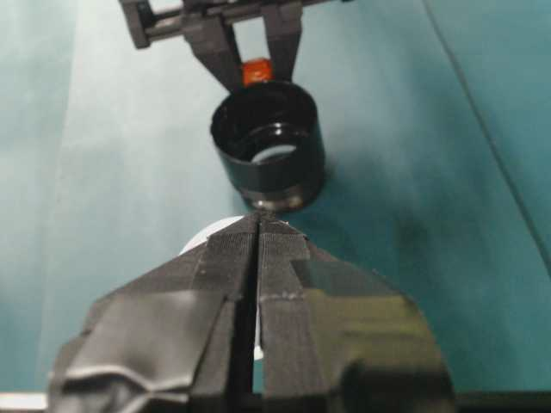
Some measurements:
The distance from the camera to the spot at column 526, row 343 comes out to 0.31m.
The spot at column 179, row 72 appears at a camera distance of 0.49m.
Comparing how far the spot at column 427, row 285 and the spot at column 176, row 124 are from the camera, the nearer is the spot at column 427, row 285.
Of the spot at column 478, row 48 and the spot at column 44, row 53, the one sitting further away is the spot at column 44, row 53.
